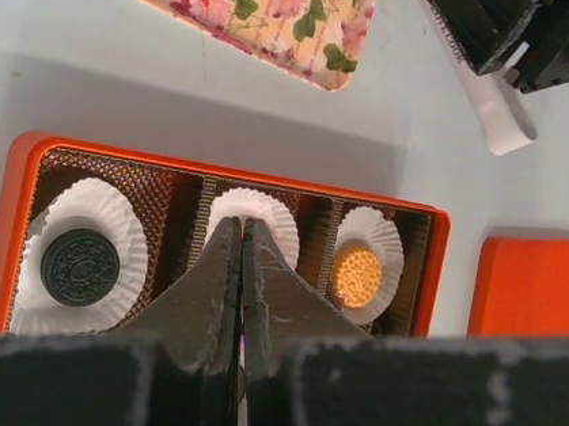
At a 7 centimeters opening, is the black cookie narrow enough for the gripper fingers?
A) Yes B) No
A
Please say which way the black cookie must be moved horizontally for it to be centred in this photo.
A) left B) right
B
